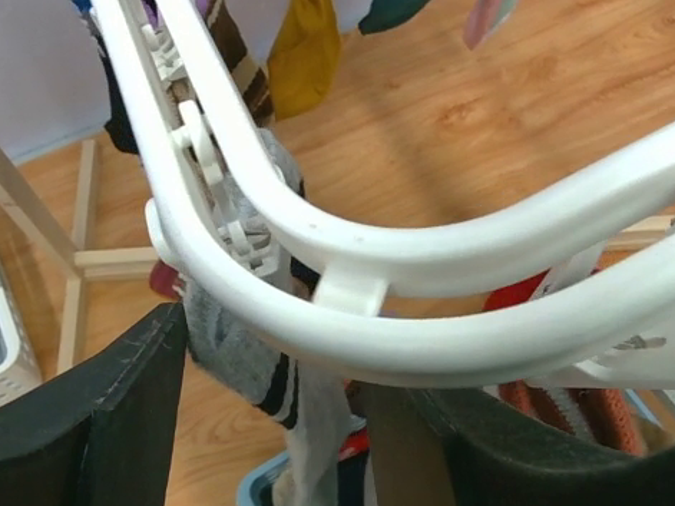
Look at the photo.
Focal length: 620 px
the point at (671, 48) depth value: 68.2 cm
camera-nearest of the point at (493, 341) and the point at (27, 205): the point at (493, 341)
the point at (32, 324)/the point at (569, 207) closer to camera: the point at (569, 207)
the point at (13, 339) depth estimate: 43.3 cm
the point at (151, 496) distance from viewpoint: 10.8 cm
measured distance the point at (27, 205) to the point at (493, 341): 41.9 cm
